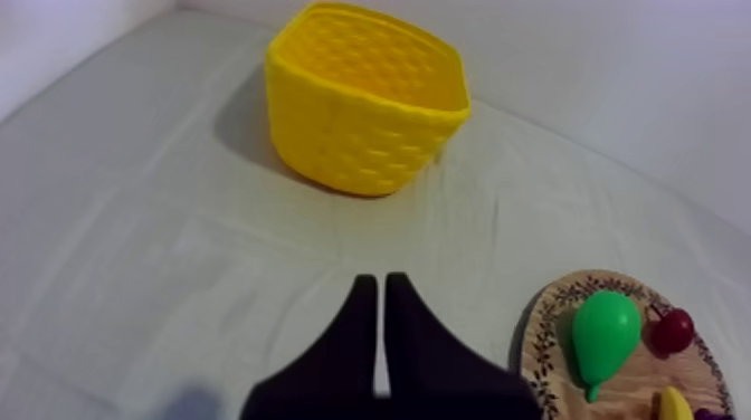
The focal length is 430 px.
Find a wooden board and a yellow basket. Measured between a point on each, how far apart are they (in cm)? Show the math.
Wooden board: pixel (558, 308), depth ≈ 38.5 cm
Yellow basket: pixel (369, 134), depth ≈ 36.3 cm
Gap across the image ≈ 24.2 cm
Depth gap = 38.5 - 36.3 = 2.2 cm
Distance = √(gap across the image² + depth gap²) = √(24.2² + 2.2²) = 24.3 cm
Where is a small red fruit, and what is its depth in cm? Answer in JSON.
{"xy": [673, 331], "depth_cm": 36.1}
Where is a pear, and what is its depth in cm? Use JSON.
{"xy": [604, 336], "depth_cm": 32.3}
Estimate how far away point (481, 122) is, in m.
0.635
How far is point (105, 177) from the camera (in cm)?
35.2
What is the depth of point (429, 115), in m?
0.351
